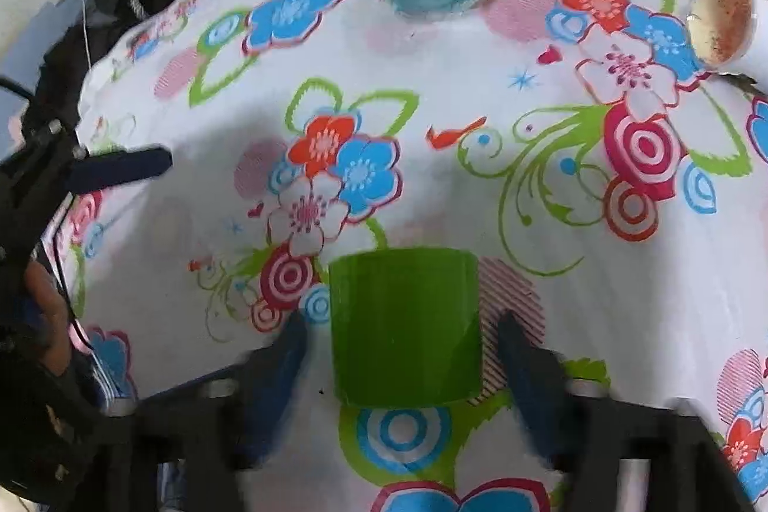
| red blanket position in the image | No red blanket in this image. |
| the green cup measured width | 1.7 inches. |
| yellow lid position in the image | No yellow lid in this image. |
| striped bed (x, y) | Not visible. |
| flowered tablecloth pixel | <521, 188> |
